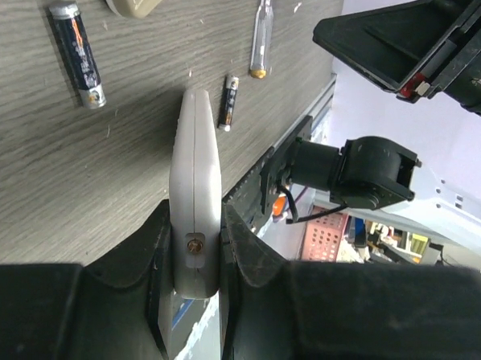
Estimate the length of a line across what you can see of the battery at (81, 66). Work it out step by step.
Physical size ≈ 4.2 cm
Edge pixels: (61, 1), (95, 108)
Size in pixels = √((95 - 61)² + (108 - 1)²) = 112 px
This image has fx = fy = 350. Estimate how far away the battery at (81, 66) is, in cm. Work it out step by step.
Depth = focal length · physical size / size in pixels = 350 · 4.2 / 112 = 13.1 cm
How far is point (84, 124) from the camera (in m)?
0.156
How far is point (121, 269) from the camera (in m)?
0.076
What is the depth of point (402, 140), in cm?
68.4
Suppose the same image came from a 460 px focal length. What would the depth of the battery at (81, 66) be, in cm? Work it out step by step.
Depth = focal length · physical size / size in pixels = 460 · 4.2 / 112 = 17.2 cm
